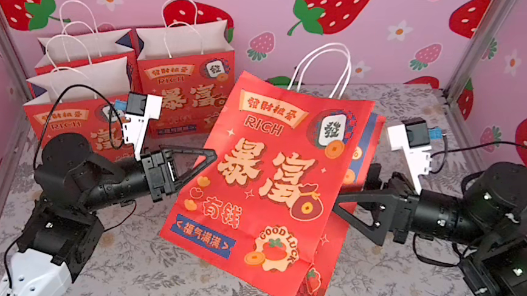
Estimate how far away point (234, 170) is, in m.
0.614
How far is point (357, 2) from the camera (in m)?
1.069
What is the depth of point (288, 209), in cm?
54.7
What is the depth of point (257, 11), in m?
1.089
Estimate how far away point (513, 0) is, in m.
1.016
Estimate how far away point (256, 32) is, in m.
1.133
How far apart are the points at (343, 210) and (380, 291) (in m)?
0.453
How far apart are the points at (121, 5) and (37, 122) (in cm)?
37.0
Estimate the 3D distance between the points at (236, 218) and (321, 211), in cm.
11.0
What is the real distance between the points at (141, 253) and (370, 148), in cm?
55.7
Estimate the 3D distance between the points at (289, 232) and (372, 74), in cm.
84.5
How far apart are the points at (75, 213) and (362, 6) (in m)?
0.840
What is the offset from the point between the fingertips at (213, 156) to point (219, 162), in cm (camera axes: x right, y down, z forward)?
0.9, 0.9, -0.1
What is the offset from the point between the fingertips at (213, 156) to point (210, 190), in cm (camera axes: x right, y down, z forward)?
-0.4, 4.6, -1.7
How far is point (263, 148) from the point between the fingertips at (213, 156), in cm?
7.3
